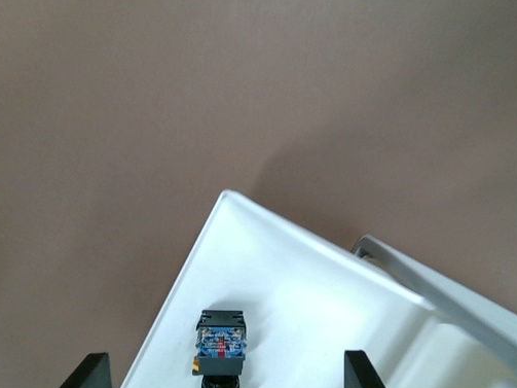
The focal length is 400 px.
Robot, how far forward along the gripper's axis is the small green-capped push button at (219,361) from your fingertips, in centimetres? 12 centimetres.
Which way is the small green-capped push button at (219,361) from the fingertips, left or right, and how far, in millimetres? 12 millimetres to the left.
